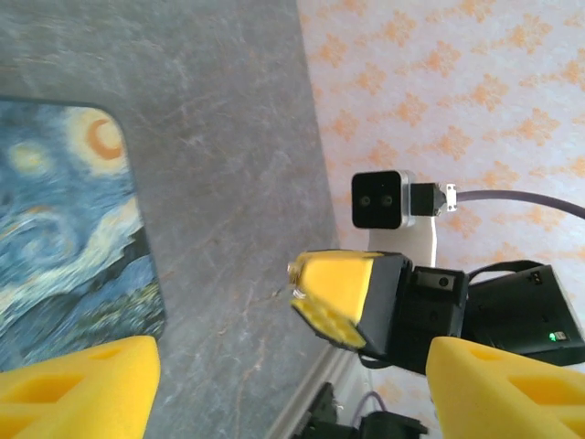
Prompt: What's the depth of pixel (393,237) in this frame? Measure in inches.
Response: about 10.1 inches

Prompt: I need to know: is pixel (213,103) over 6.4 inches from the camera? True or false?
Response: true

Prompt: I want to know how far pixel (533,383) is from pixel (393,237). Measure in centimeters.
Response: about 18.8 centimeters

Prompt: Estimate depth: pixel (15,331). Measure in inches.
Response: about 5.3 inches

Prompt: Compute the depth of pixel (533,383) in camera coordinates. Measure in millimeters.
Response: about 71 millimeters

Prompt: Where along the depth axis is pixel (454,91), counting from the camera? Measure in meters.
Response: about 0.608 meters

